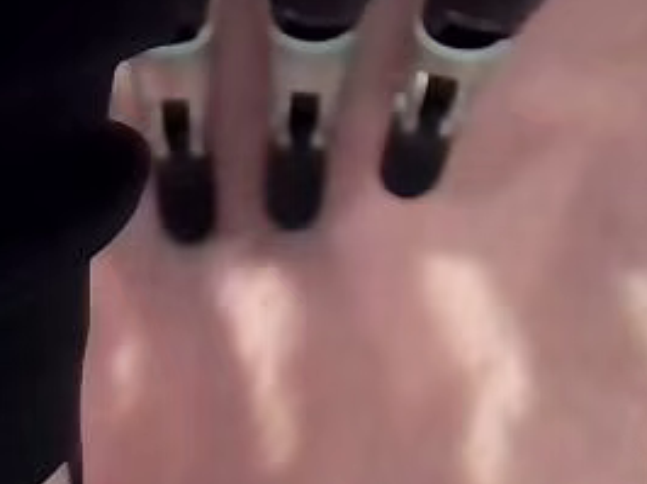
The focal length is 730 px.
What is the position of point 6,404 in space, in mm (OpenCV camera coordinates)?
(-30, 15, 67)

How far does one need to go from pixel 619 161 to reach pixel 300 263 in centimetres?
7.4

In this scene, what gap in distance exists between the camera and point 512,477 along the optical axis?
0.18 metres

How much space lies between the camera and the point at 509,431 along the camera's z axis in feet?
0.59

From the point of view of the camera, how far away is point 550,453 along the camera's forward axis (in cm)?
17.9

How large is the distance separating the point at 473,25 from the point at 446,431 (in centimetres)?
10.4

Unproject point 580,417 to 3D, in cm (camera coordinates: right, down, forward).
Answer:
(6.2, 4.3, 17.9)

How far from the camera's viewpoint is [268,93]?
0.16 m

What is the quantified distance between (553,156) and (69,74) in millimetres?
132

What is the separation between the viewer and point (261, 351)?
0.17 meters

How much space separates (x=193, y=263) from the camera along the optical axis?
17.0cm

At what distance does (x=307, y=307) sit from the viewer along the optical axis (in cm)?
17.2

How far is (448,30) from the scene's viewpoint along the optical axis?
116 mm

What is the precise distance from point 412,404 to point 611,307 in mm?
52

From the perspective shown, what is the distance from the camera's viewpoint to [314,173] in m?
0.16

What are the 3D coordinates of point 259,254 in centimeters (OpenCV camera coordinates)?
(-1.5, 0.3, 17.1)
